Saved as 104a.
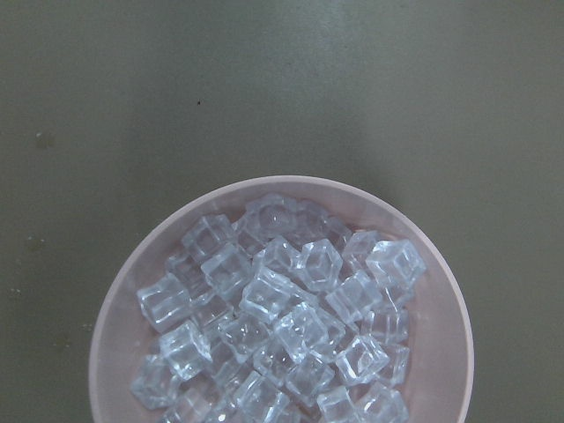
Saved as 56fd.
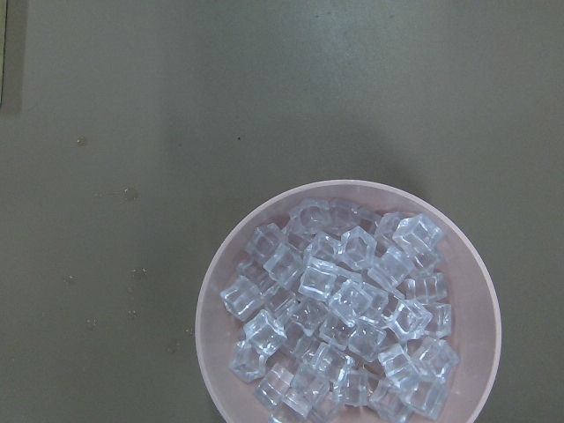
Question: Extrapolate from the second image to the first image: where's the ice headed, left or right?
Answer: left

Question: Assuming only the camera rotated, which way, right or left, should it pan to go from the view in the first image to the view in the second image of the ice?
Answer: left

